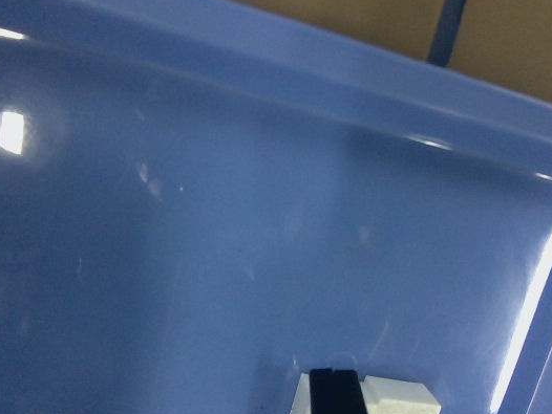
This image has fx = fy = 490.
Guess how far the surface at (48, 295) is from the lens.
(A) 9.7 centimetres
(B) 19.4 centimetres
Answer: B
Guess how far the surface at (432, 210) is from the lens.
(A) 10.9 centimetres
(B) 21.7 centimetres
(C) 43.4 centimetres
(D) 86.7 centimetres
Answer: B
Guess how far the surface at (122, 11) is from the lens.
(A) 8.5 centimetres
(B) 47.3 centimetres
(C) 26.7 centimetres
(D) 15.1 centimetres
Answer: D
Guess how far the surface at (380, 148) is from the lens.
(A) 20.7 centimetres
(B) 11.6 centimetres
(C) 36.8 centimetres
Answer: A
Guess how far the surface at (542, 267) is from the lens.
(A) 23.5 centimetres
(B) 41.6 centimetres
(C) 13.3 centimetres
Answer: A
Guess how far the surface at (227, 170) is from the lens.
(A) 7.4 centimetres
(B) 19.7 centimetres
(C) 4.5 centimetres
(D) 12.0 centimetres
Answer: B
